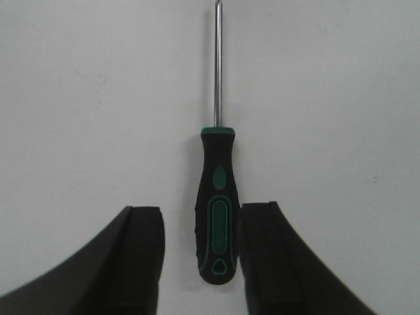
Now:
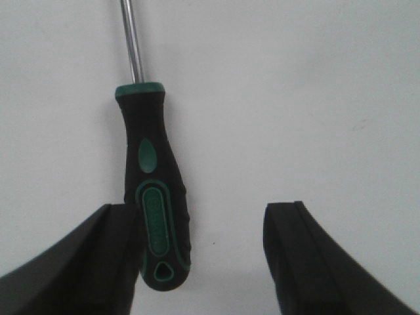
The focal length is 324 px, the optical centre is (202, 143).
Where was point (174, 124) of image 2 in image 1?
[235, 160]
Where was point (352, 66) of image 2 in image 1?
[370, 137]
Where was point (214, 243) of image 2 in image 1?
hidden
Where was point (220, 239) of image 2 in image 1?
hidden
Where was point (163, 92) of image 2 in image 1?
[234, 135]
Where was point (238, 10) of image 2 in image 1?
[290, 87]
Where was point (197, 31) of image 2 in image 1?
[260, 97]
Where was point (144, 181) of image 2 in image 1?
[215, 195]
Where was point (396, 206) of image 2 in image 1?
[398, 250]
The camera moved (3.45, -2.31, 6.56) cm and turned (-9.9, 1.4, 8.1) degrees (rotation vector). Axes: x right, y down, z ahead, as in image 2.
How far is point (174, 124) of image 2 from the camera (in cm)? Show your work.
Match in image 1: (235, 160)
Lens distortion: small
With the camera's turn undone = (235, 160) rotated by (9.9, -1.4, -8.1) degrees = (225, 100)
Shift in x = 225 - 174 = 51 px
Pixels from centre = 225 - 202 = 23 px
Depth = (focal length * move right - pixels from centre * move ahead) / shift = (324 * 3.45 - 23 * 6.56) / 51 = (1117.8 - 150.88) / 51 = 966.92 / 51 = 19.0 cm
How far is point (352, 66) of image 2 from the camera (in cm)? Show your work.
Match in image 1: (370, 137)
Lens distortion: small
With the camera's turn undone = (370, 137) rotated by (9.9, -1.4, -8.1) degrees = (358, 57)
Shift in y = 57 - 66 = -9 px, too small to triangulate
Estimated depth: about 19.8 cm
